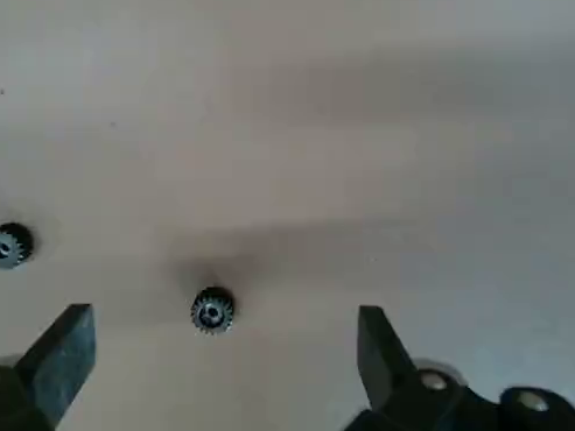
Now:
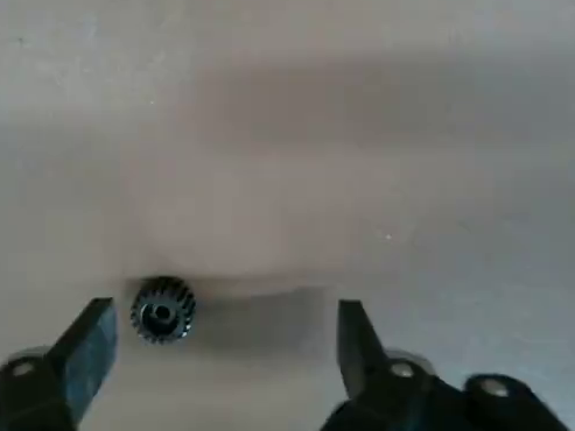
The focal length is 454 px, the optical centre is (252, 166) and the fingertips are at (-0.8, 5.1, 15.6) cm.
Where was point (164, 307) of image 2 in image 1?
[214, 308]
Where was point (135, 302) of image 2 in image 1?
[194, 304]
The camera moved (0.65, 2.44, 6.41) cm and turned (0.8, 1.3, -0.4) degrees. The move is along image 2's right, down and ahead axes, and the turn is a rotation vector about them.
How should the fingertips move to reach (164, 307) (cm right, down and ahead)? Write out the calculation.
Match in image 1: (214, 308)
Lens distortion: small
Corrected for the turn = (214, 308) rotated by (-0.8, -1.3, 0.4) degrees = (202, 315)
Shift in x = 202 - 164 = 38 px
Pixels from centre = 202 - 252 = -50 px
Depth = (focal length * move right - pixels from centre * move ahead) / shift = (454 * 0.65 - (-50) * 6.41) / 38 = (295.1 - (-320.5)) / 38 = 615.6 / 38 = 16.2 cm
Right of the camera = (x - centre x) * depth / focal length = (164 - 252) * 16.2 / 454 = -3.1 cm
Down from the camera = (y - centre y) * depth / focal length = (307 - 166) * 16.2 / 454 = 5.0 cm
From the fingertips = (right, down, depth) - fingertips = (-3.1, 5.0, 16.2) - (-0.8, 5.1, 15.6) = (-2.3, -0.1, 0.6) cm
Between the fingers? maybe
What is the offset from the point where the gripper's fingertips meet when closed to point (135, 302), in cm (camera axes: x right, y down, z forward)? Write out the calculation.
Match in image 1: (194, 304)
Lens distortion: small
Corrected for the turn = (194, 304) rotated by (-0.8, -1.3, 0.4) degrees = (182, 311)
Shift in x = 182 - 135 = 47 px
Pixels from centre = 182 - 252 = -70 px
Depth = (focal length * move right - pixels from centre * move ahead) / shift = (454 * 0.65 - (-70) * 6.41) / 47 = (295.1 - (-448.7)) / 47 = 743.8 / 47 = 15.8 cm
Right of the camera = (x - centre x) * depth / focal length = (135 - 252) * 15.8 / 454 = -4.1 cm
Down from the camera = (y - centre y) * depth / focal length = (302 - 166) * 15.8 / 454 = 4.7 cm
From the fingertips = (right, down, depth) - fingertips = (-4.1, 4.7, 15.8) - (-0.8, 5.1, 15.6) = (-3.3, -0.4, 0.2) cm
Between the fingers? maybe
